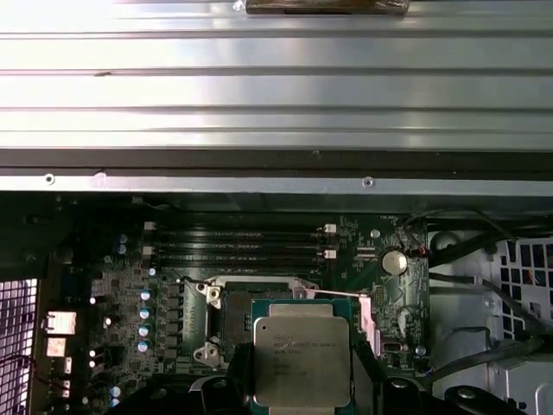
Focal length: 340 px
Which is farther away in this picture, the point at column 529, row 296 or the point at column 61, row 122?
the point at column 61, row 122
The point at column 526, row 67: more than 20 cm from the lens or not? (yes/no)
yes
Would you say the point at column 409, row 24 or the point at column 320, row 260 is farther from the camera?
the point at column 409, row 24
